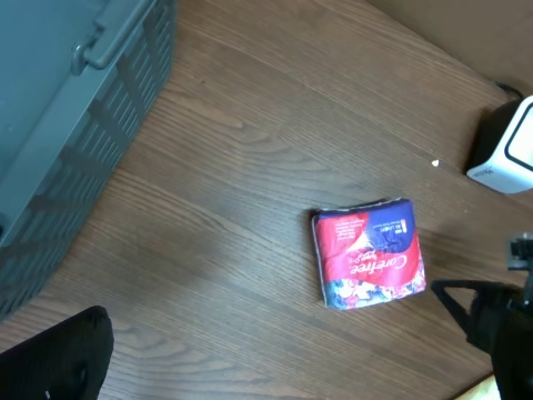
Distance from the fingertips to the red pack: 36 cm.
